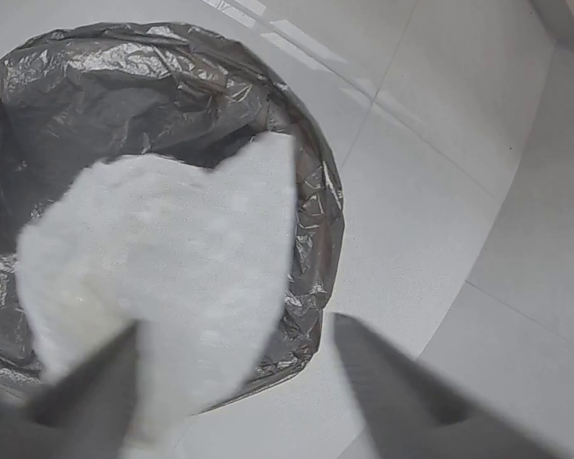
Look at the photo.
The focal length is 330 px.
### what depth is pixel x=410, y=88 at
~492mm

### I'm trying to figure out if pixel x=426, y=300 or pixel x=281, y=108 is closer to the camera. Which?
pixel x=281, y=108

### depth from camera for pixel x=401, y=256
~620mm

### Distance of pixel x=370, y=32 from camera < 600mm? (yes/no)
yes

### Estimate depth: pixel x=318, y=202.
~187mm

### Estimate how far from the lens pixel x=501, y=343 is.
~638mm

